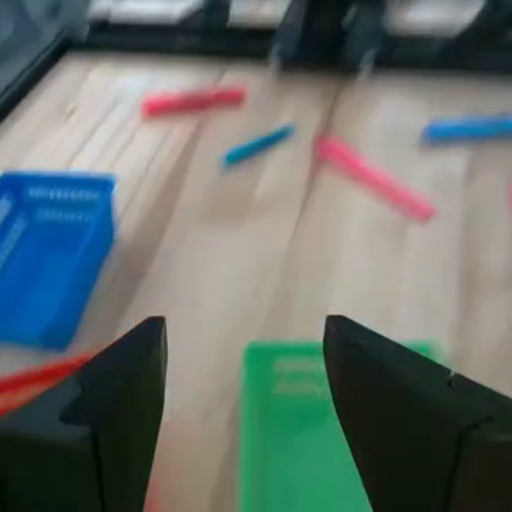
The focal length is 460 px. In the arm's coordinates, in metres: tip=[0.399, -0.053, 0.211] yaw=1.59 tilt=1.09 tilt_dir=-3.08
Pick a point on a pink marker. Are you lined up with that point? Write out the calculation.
Pink marker: at (334, 151)
Going straight down, the gripper lands: below the image
Gap right in the image ≈ 0.101 m
Gap up in the image ≈ 0.325 m
Image right, in the arm's axes = (cos(yaw), sin(yaw)) = (cos(1.59), sin(1.59)) = (-0.019, 1.000)
Image up, in the arm's axes = (-sin(yaw), cos(yaw)) = (-1.000, -0.019)
Move = gap right * image right + gap up * image up = 0.101 * (-0.019, 1.000) + 0.325 * (-1.000, -0.019) = (-0.327, 0.095) m
Target = tip + move = (0.399, -0.053) + (-0.327, 0.095) = (0.072, 0.042) m
Distance to move = sqrt((-0.327)^2 + 0.095^2) = 0.341 m
Lined up (within 0.02 m)? 0.341 >= 0.02, so no
